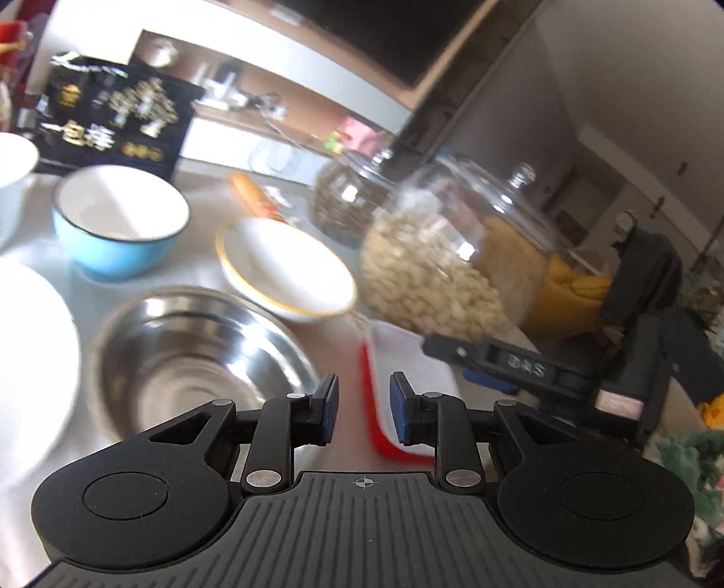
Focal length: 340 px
**Tell me how far into the scene the red underside at (407, 362) sits, measured from the camera. [centimeters] Return JSON.**
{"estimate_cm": 42.2}

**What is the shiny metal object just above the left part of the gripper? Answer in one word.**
Bowl

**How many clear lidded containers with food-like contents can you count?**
There are two of them.

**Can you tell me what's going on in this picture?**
A black gripper is held over a light surface crowded with bowls in steel, white and blue, with clear jars, a black patterned item and a robot arm in the blurry background.

**What's the range from the camera to the steel bowl at (190, 353), in centimeters? Return JSON.**
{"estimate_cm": 24.4}

